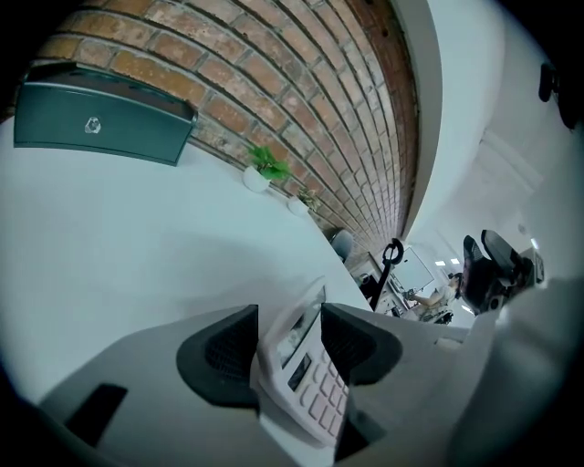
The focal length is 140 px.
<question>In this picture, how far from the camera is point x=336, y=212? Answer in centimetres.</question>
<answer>73.4 centimetres</answer>
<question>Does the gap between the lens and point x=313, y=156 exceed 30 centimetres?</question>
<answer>yes</answer>
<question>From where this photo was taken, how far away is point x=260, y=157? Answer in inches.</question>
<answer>10.0 inches</answer>
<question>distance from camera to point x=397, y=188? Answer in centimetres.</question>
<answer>82.7 centimetres</answer>
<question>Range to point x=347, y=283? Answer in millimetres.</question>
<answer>338 millimetres</answer>
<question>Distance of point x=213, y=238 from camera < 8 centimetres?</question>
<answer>no</answer>
